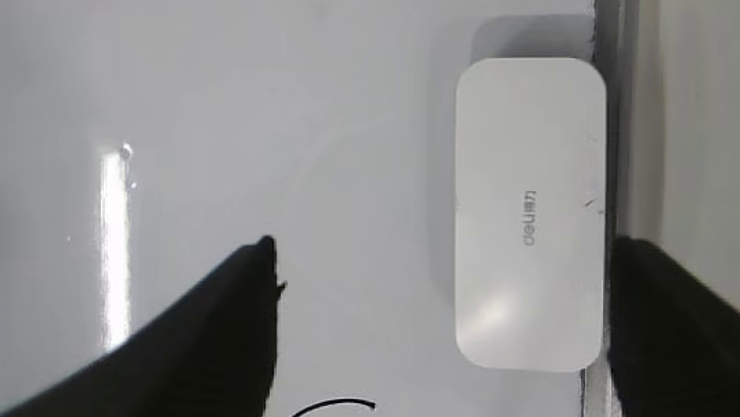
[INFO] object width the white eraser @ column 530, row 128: 6.0 cm
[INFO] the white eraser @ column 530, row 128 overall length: 12.9 cm
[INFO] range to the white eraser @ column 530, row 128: 27.5 cm
